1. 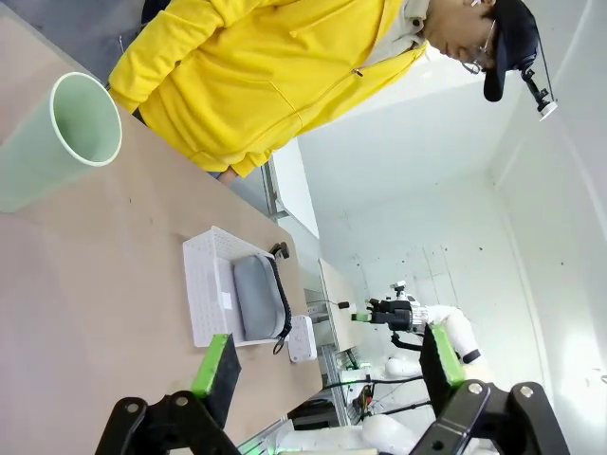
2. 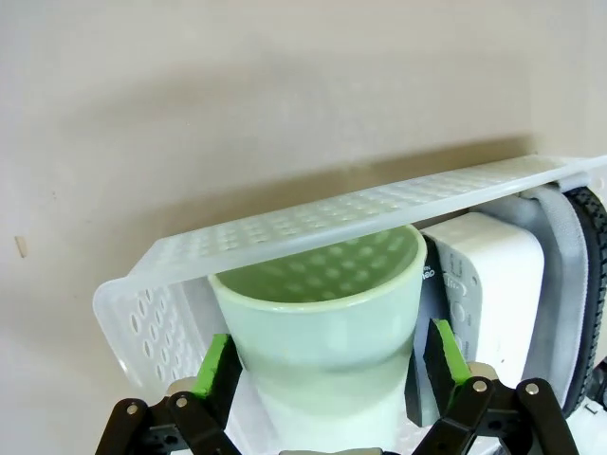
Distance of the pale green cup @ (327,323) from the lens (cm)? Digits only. 10.3
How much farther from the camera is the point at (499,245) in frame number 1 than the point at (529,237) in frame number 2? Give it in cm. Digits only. 327.8
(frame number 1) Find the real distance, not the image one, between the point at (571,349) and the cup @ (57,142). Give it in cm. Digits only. 346.8
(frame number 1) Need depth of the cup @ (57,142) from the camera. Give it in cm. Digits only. 20.0
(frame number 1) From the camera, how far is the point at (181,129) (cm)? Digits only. 67.7
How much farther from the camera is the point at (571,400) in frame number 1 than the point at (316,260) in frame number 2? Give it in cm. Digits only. 217.7
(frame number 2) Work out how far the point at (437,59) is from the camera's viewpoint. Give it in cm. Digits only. 18.3
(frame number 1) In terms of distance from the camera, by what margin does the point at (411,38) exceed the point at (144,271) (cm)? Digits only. 11.9
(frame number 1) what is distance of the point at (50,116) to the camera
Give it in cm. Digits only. 19.2
